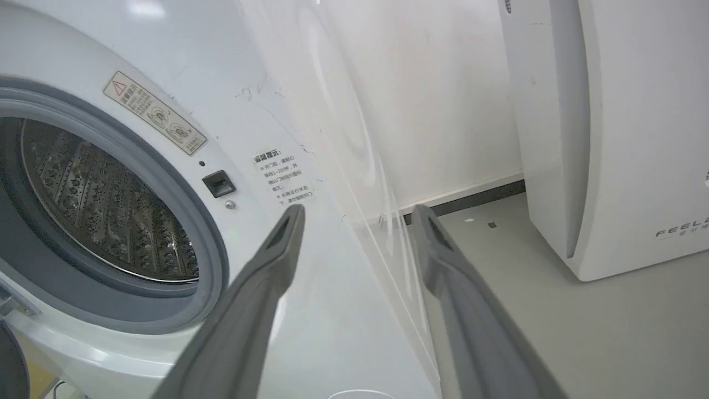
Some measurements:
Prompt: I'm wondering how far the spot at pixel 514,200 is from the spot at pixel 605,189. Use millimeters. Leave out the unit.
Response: 409

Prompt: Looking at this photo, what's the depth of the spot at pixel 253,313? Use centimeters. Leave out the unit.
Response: 6.7

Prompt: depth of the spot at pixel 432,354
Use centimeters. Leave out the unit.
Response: 47.5

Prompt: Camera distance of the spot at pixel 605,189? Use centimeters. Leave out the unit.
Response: 38.2

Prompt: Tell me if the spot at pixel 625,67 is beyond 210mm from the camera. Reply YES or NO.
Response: YES

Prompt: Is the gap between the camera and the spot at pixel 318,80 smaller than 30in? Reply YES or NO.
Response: YES

